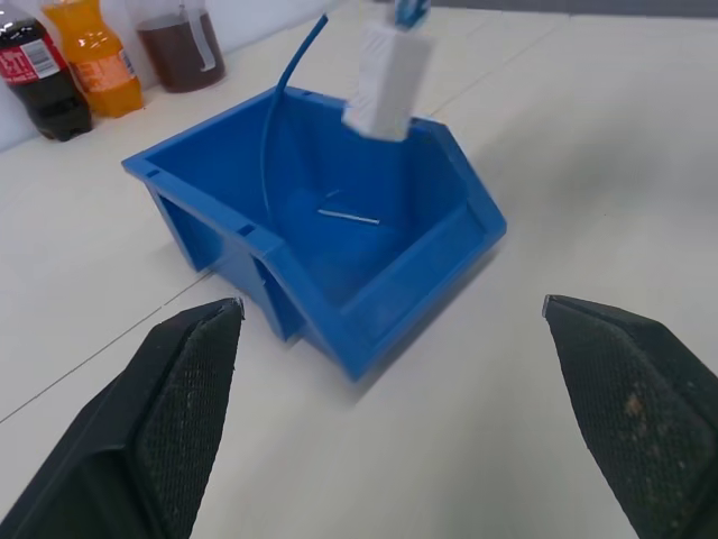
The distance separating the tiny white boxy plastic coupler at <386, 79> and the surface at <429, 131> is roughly 6.4 cm.
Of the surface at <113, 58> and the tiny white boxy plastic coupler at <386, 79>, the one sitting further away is the surface at <113, 58>.
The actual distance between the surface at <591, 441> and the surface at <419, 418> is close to 10.6 cm.
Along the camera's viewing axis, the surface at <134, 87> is 53.1 cm out.
